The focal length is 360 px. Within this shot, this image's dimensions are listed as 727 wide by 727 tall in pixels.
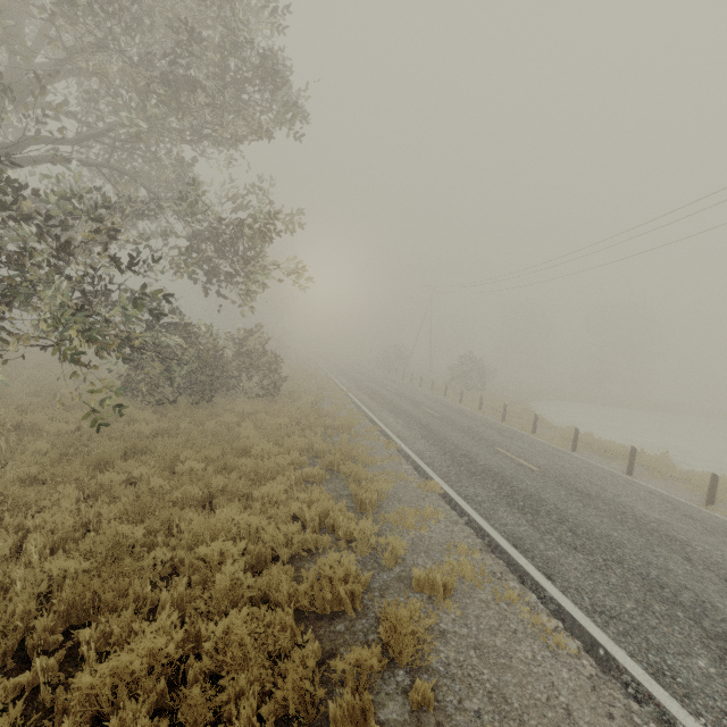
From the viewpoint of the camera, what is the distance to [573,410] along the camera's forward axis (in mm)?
33344

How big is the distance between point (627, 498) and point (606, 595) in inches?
214

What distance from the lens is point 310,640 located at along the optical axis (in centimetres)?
418

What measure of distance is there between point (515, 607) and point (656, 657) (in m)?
1.61

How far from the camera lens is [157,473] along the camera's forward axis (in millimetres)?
7609

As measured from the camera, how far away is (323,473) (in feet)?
29.2

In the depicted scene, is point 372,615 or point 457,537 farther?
point 457,537

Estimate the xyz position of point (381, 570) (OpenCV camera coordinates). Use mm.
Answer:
(279, 3284, 5758)

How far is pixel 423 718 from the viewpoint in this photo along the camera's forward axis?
3.54m

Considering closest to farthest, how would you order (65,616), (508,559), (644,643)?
(65,616)
(644,643)
(508,559)

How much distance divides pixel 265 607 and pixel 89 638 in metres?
1.85

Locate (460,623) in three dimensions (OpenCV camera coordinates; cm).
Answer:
(130, 346, 485)

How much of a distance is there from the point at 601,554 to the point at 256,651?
614cm

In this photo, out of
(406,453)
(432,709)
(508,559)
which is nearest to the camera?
(432,709)

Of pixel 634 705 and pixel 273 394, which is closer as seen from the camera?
pixel 634 705

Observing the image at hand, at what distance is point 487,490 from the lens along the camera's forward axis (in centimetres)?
918

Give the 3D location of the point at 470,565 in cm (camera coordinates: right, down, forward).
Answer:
(179, 336, 606)

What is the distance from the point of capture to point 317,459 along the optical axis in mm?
9680

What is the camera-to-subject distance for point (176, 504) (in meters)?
6.65

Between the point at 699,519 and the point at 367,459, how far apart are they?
8.35 metres

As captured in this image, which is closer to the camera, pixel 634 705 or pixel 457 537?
pixel 634 705
